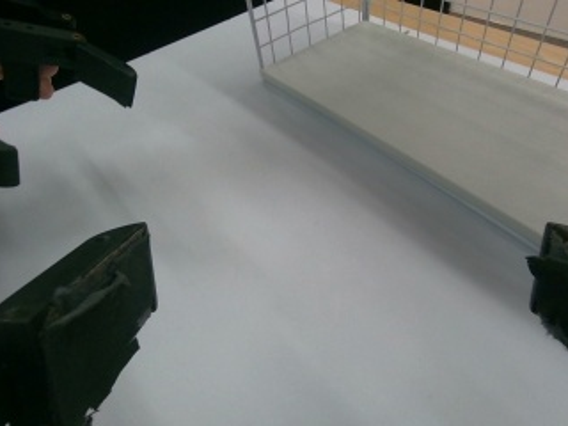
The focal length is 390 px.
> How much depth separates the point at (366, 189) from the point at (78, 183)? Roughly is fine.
Approximately 52mm.
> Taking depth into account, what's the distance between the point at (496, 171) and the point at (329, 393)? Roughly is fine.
Approximately 188mm.
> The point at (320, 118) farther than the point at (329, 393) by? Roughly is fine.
Approximately 158mm.
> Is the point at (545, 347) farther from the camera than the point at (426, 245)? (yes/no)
No.
